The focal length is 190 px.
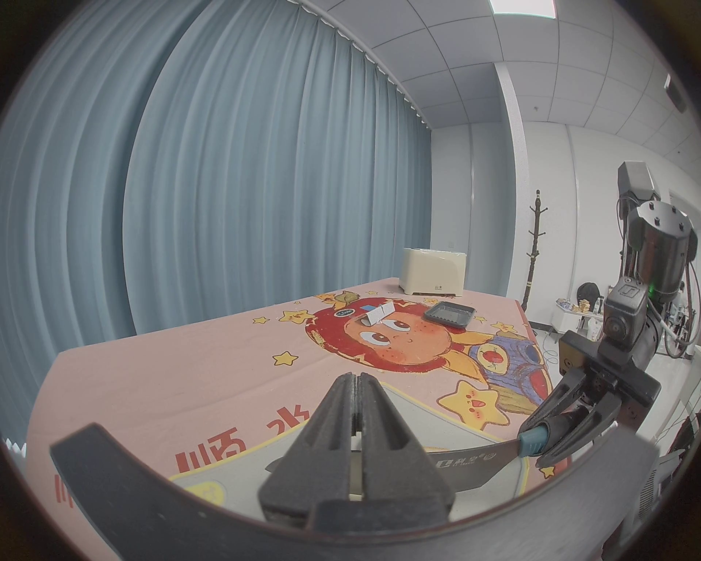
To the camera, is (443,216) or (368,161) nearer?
(368,161)

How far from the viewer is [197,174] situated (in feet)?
2.039

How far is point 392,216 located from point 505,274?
5.573 feet

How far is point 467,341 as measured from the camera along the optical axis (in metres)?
0.324

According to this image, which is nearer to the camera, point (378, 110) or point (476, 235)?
point (378, 110)

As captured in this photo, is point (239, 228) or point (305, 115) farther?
point (305, 115)

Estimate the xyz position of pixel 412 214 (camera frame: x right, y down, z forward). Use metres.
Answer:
(0.750, -0.766, 2.160)

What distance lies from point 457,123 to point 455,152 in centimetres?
46.7

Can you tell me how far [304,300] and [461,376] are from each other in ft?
1.438

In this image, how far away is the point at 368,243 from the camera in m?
1.614

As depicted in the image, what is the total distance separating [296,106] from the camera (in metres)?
0.864

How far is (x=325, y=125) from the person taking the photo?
104.9cm

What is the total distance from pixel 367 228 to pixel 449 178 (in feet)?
6.111

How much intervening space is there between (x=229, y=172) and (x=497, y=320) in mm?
1153

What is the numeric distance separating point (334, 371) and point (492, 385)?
8.62 inches

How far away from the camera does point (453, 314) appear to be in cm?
45.4

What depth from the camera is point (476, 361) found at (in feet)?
0.851

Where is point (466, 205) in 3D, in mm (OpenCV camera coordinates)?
(1635, -1020, 2322)

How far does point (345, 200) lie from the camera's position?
1324mm

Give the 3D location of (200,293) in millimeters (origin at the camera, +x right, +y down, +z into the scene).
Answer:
(-669, 67, 727)

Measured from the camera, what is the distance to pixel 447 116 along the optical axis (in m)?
1.991

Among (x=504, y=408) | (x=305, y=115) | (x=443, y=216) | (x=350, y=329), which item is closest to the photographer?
(x=504, y=408)

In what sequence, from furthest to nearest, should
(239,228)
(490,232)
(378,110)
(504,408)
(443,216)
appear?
(443,216)
(490,232)
(378,110)
(239,228)
(504,408)
